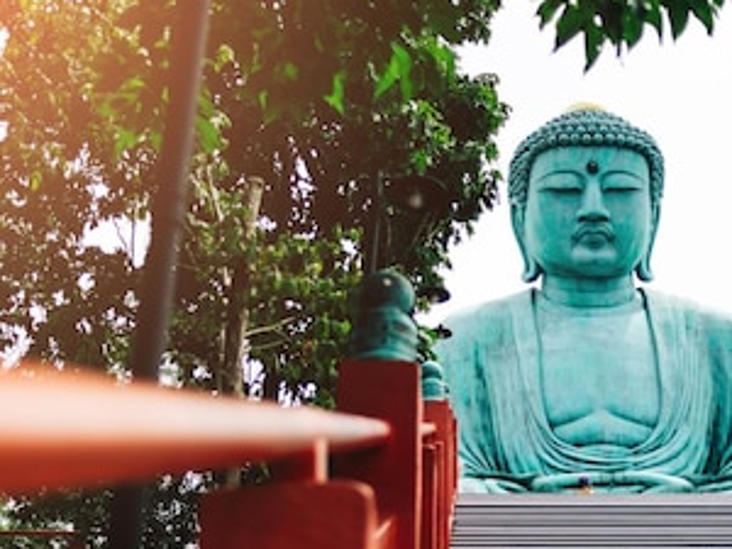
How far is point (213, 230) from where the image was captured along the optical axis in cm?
1105

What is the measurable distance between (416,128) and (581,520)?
7.63 m

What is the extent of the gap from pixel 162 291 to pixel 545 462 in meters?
9.13

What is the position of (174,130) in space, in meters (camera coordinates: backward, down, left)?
(-2.92, -0.38, 0.51)

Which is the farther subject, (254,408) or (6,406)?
(254,408)

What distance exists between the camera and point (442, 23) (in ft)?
16.0

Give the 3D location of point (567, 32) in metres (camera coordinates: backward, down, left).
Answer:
(-4.06, -0.90, -0.75)

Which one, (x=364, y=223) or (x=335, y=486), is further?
(x=364, y=223)

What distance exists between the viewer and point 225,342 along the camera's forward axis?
11.0 metres

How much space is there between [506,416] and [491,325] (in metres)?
1.15

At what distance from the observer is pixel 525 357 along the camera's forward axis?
39.3 ft

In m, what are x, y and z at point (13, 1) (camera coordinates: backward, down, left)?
(-8.03, -1.97, 2.54)

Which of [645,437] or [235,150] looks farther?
[235,150]

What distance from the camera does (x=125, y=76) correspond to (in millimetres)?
5710

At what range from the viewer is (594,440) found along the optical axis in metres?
11.6

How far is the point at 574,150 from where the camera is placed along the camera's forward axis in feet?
41.6

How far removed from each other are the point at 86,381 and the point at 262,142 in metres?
14.2

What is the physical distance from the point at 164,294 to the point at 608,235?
1008 cm

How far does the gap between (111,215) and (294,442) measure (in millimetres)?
13741

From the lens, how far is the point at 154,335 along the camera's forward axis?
2.71 m

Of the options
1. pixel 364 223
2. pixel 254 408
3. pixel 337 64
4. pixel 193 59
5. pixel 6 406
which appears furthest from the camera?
pixel 364 223

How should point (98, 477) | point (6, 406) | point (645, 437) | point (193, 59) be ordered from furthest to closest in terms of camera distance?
point (645, 437) > point (193, 59) > point (98, 477) > point (6, 406)

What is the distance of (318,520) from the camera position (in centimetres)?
105
